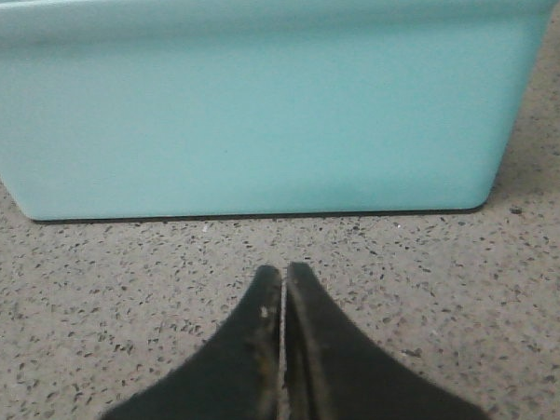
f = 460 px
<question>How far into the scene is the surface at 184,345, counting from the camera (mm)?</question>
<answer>172mm</answer>
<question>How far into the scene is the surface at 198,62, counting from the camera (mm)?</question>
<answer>168mm</answer>
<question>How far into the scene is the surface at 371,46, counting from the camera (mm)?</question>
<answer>159mm</answer>
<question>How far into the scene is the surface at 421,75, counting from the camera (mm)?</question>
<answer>166mm</answer>
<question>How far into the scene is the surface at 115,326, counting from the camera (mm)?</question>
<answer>180mm</answer>
